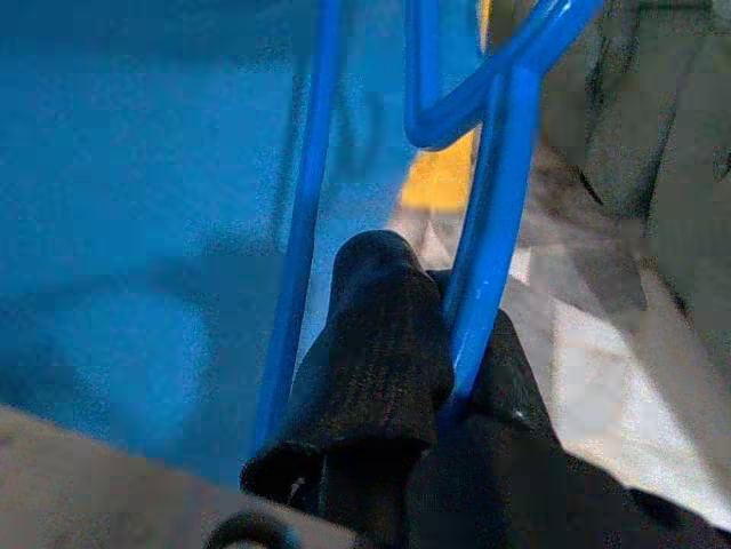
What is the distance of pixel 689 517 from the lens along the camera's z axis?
0.229ft

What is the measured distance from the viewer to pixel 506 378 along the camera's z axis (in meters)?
0.066

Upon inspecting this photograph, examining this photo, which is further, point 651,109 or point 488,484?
point 651,109

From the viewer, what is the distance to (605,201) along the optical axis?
3.040ft

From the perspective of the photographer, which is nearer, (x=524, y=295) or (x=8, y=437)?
(x=8, y=437)

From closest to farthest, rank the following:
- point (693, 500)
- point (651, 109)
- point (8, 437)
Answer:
point (8, 437), point (693, 500), point (651, 109)

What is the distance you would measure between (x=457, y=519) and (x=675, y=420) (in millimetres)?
848

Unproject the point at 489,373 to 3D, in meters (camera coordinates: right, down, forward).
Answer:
(0.018, 0.015, 0.066)

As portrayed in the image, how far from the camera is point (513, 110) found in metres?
0.072

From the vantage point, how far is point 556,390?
833 millimetres

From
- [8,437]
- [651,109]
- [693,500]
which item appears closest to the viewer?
[8,437]

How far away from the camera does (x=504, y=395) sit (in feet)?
0.209

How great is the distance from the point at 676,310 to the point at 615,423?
0.230 meters

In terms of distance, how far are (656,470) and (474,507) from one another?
826 mm

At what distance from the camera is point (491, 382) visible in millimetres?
65

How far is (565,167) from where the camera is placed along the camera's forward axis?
1.027m

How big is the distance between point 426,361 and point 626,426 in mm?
855

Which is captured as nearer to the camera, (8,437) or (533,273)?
(8,437)

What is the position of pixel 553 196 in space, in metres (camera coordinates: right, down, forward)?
(0.411, -0.158, 1.009)

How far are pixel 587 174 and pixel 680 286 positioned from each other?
11.76 inches

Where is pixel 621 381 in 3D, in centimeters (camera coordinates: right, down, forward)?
(44.4, 19.7, 79.4)

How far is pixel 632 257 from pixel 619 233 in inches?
2.14

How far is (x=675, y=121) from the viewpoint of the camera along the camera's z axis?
88.7cm
